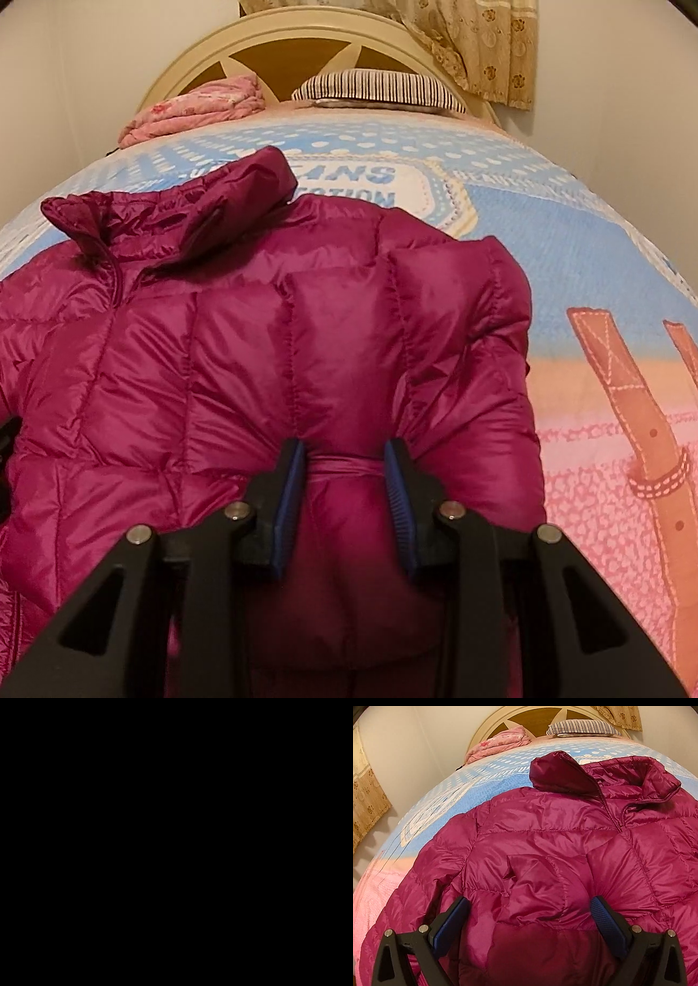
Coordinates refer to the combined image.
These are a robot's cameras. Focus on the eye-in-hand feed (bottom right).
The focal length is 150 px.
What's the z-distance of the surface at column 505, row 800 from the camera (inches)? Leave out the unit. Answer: 7.9
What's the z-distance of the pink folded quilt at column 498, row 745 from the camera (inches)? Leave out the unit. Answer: 38.3
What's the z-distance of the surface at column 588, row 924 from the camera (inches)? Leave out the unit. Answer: 3.0
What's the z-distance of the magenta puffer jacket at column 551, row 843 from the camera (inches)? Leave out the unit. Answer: 4.9
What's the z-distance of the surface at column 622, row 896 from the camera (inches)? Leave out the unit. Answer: 3.0
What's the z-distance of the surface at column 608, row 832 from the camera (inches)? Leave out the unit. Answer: 4.9
